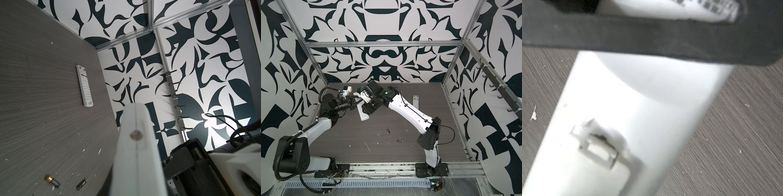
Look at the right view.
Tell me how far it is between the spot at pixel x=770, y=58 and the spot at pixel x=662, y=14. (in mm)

approx. 31 mm

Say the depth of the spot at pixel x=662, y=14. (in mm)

approx. 79 mm

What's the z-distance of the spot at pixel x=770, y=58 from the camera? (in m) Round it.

approx. 0.07 m

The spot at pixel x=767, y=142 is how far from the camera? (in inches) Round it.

approx. 14 in

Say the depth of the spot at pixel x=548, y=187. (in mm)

approx. 99 mm

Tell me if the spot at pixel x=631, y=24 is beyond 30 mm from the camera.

yes

